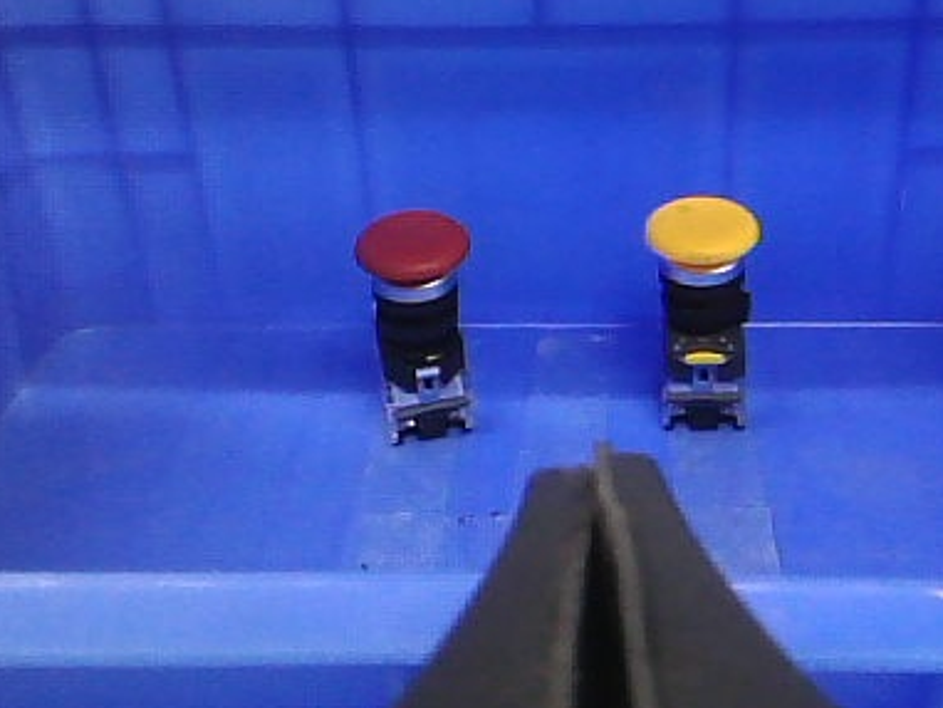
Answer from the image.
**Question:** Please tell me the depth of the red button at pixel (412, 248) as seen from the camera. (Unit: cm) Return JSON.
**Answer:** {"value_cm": 40.9}

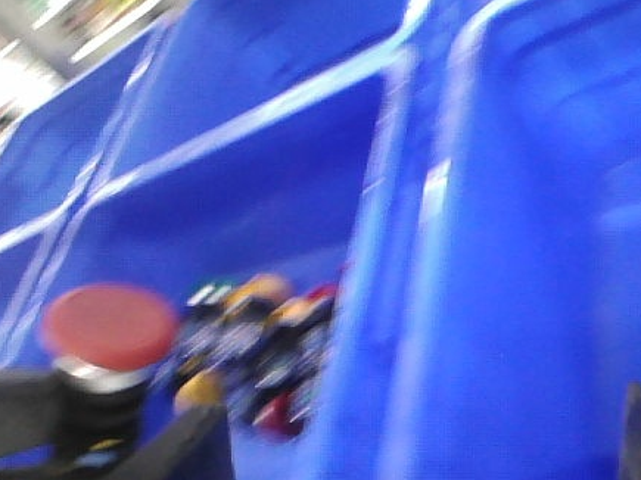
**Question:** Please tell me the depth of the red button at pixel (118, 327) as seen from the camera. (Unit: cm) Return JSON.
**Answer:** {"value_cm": 21.9}

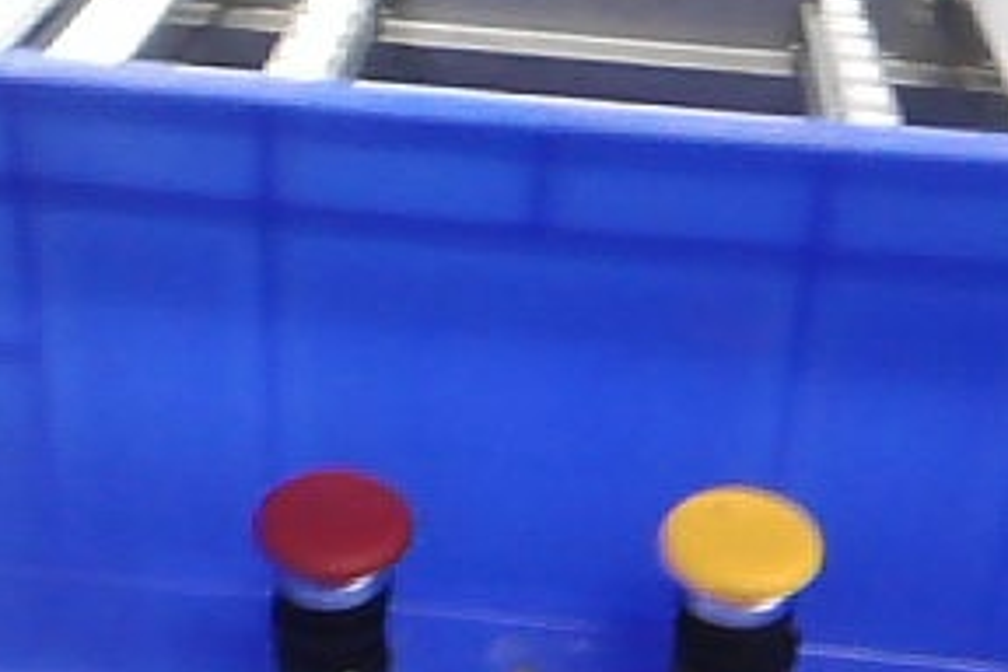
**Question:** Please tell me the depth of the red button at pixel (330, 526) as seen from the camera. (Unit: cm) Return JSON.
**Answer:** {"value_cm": 41.5}

